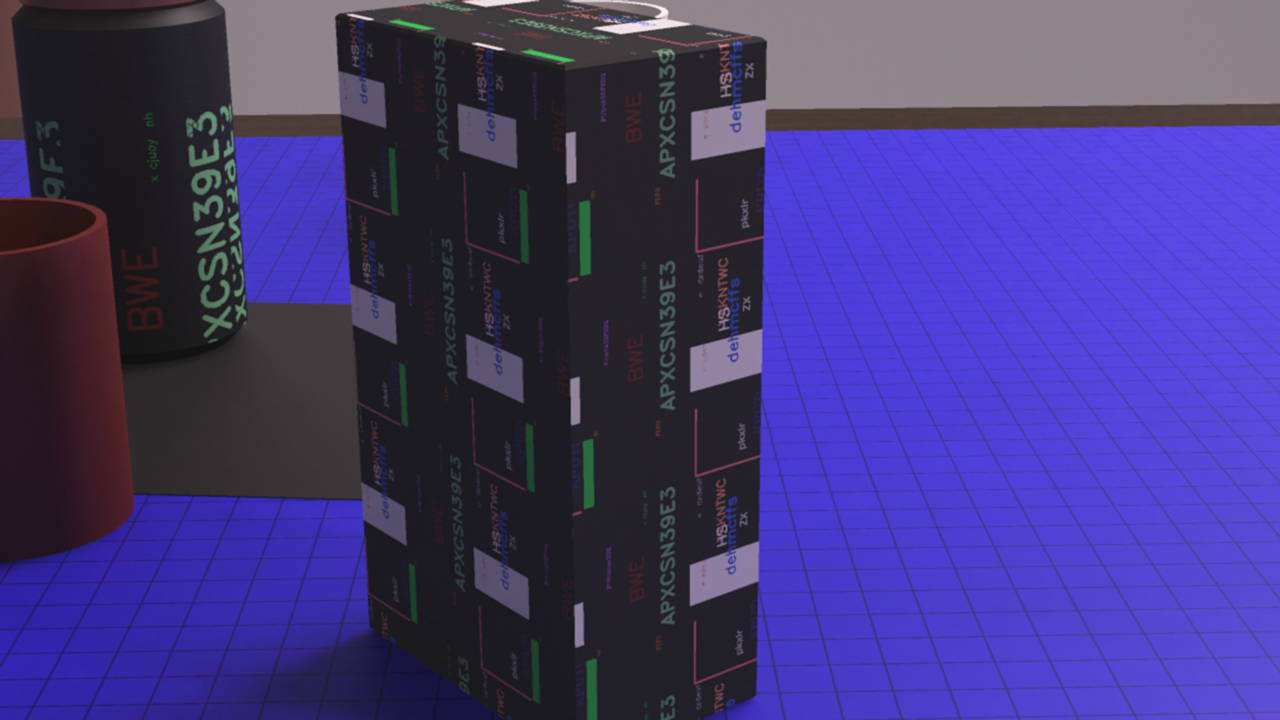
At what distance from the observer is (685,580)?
0.463 meters

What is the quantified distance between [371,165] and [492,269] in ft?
0.177

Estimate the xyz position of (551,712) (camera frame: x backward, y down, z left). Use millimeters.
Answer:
(-461, 84, 21)

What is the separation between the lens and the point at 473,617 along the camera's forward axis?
0.481 metres

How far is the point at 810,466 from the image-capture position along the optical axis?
0.638 m

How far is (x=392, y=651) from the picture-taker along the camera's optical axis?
51.6 centimetres

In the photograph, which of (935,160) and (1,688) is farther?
(935,160)

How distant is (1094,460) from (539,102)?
0.301 meters

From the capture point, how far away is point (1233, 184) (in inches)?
39.57

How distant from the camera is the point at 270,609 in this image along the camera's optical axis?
54.0 cm

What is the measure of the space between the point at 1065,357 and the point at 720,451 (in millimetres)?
318

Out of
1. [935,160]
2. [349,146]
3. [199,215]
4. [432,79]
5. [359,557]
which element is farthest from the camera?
[935,160]

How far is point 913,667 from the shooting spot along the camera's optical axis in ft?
1.658

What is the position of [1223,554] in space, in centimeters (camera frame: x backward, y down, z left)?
(-57.1, 5.8, -17.3)

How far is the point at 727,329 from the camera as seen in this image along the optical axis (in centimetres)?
45.1

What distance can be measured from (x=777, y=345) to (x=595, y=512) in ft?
1.075

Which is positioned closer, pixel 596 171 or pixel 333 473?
pixel 596 171

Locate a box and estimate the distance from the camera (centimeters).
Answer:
(559, 349), 42.6 centimeters
